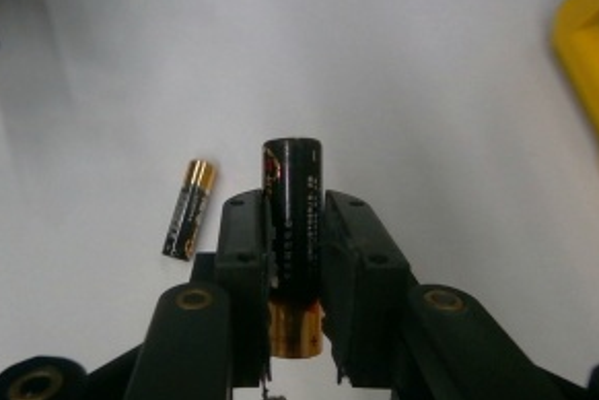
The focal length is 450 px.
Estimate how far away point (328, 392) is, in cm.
20.8
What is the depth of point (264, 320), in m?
0.079
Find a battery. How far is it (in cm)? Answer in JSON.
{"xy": [198, 180], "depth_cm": 21.9}
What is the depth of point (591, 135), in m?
0.226
